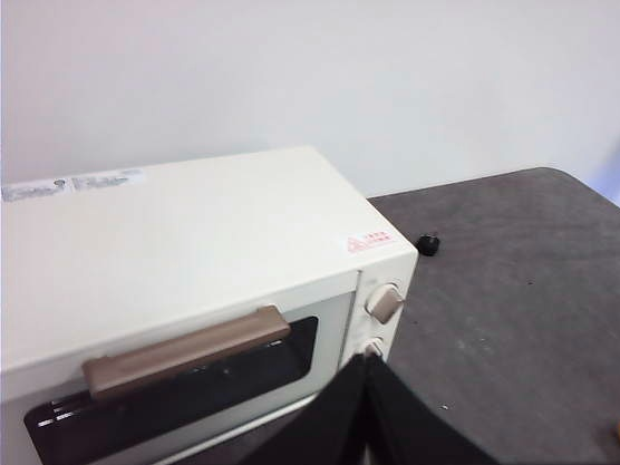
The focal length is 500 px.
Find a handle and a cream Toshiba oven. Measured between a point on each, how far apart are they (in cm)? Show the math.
Handle: pixel (113, 376), depth ~ 32.3 cm
Cream Toshiba oven: pixel (186, 298), depth ~ 36.7 cm
Gap in the image plane ~ 5.6 cm
Depth gap = 36.7 - 32.3 = 4.4 cm
Distance = sqrt(gap in the image plane**2 + depth gap**2) = sqrt(5.6**2 + 4.4**2) = 7.1 cm
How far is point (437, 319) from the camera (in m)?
0.693
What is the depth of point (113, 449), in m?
0.407
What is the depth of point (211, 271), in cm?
39.3
